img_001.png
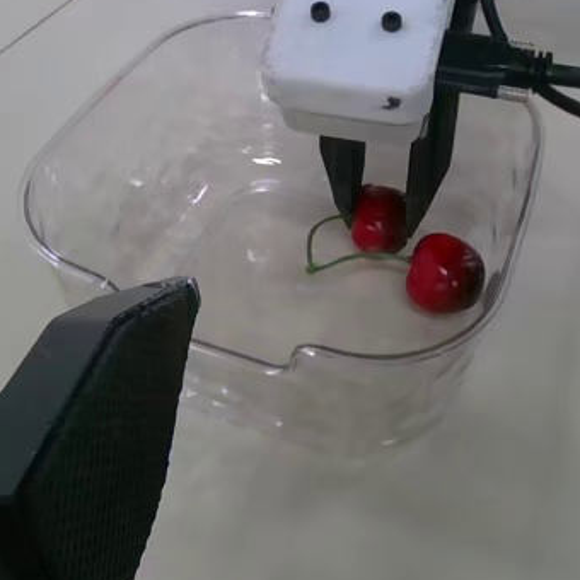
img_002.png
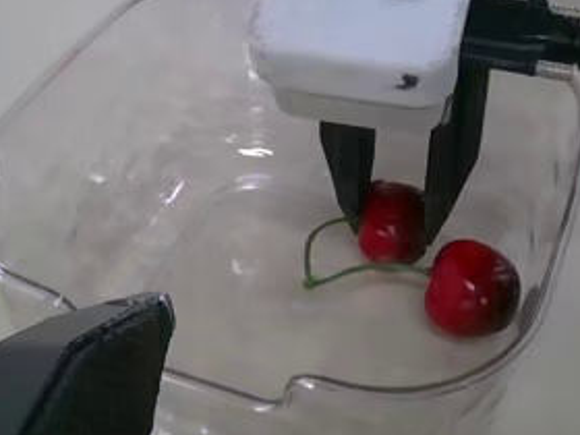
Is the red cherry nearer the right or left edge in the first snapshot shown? right
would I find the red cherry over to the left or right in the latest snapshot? right
